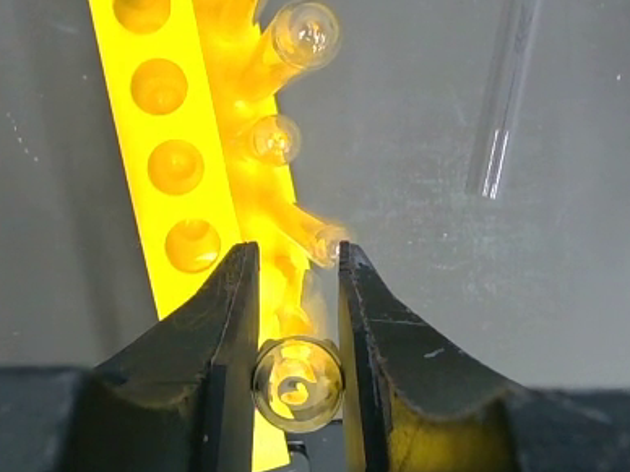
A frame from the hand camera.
(1) Please report the distance between the lens and the point at column 67, row 46. Answer in cm.
Solution: 31.3
(2) For this image, determine the depth of the point at column 535, row 158. Answer in cm.
Solution: 37.1
(3) Which object lies further away from the lens, the point at column 93, row 174 or the point at column 572, row 221?
Solution: point at column 572, row 221
(4) camera to the point at column 215, row 287 distance pls
Answer in cm.
Solution: 11.5
(5) Compute the depth of the point at column 47, row 151 in camera coordinates. Answer in cm.
Solution: 31.9
